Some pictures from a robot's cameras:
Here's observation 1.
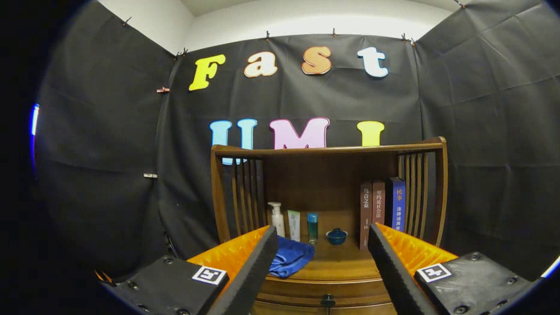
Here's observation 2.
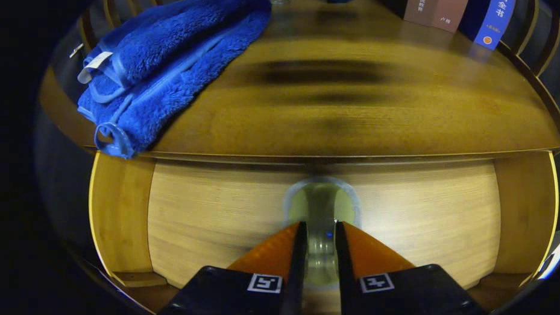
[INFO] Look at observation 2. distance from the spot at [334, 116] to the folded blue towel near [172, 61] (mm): 113
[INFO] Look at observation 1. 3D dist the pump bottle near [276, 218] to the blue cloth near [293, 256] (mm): 229
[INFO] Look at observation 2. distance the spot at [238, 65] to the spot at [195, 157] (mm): 78
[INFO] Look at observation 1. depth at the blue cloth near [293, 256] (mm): 469
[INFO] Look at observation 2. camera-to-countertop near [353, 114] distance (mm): 91
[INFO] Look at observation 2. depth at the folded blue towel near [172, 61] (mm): 103
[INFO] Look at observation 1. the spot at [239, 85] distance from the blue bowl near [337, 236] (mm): 1140
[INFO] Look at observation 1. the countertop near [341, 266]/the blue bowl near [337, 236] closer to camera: countertop
